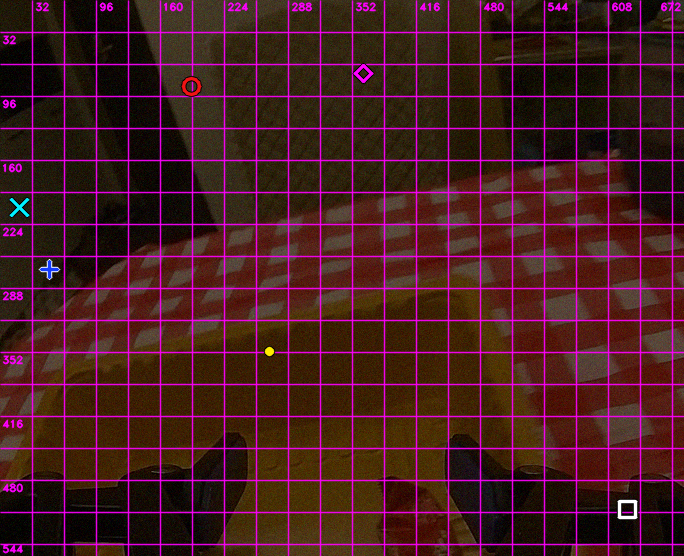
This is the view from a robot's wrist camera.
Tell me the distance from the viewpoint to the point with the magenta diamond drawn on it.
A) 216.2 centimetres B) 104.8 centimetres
B
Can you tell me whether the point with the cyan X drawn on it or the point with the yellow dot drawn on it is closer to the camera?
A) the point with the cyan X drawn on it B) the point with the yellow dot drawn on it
B
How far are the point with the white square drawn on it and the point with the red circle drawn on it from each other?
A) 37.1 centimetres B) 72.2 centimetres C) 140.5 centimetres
C
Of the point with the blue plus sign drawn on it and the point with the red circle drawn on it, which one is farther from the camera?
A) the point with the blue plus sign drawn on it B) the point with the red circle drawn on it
A
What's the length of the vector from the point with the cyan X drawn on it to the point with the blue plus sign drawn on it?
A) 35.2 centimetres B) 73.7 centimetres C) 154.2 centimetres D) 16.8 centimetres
A
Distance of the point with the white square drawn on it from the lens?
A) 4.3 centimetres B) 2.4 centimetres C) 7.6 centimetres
C
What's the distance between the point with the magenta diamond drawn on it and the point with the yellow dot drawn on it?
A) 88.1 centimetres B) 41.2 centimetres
A
